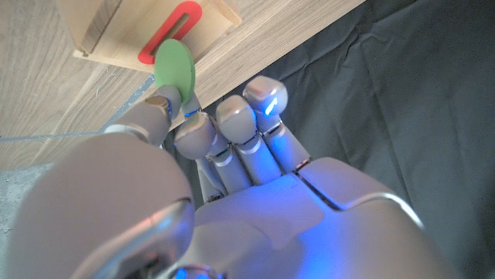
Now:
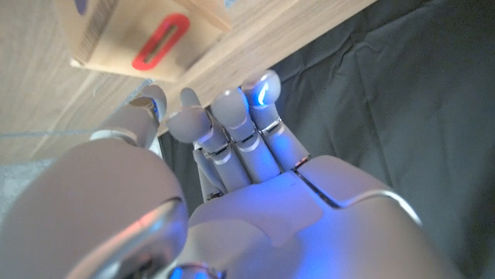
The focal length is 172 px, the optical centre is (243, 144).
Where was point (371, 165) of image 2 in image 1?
[380, 158]
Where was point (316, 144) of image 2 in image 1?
[323, 138]
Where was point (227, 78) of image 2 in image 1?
[231, 74]
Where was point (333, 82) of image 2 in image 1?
[339, 75]
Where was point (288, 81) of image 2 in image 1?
[293, 76]
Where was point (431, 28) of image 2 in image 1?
[440, 15]
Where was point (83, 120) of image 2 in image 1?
[86, 121]
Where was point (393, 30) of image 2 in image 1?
[400, 19]
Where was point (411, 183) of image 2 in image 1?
[422, 175]
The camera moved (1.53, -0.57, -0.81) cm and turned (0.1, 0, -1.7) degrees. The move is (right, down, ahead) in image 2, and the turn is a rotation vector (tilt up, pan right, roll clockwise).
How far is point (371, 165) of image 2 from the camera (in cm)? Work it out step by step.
Match in image 1: (380, 158)
Lens distortion: small
Without the rotation = (380, 158) rotated by (-0.1, 0, 1.7) degrees = (380, 162)
Shift in x = 380 - 371 = 9 px, too small to triangulate
Depth ~ 41.8 cm
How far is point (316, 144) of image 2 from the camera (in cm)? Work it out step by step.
Match in image 1: (323, 138)
Lens distortion: small
Without the rotation = (323, 138) rotated by (-0.1, 0, 1.7) degrees = (323, 141)
Shift in x = 323 - 316 = 7 px, too small to triangulate
Depth ~ 47.2 cm
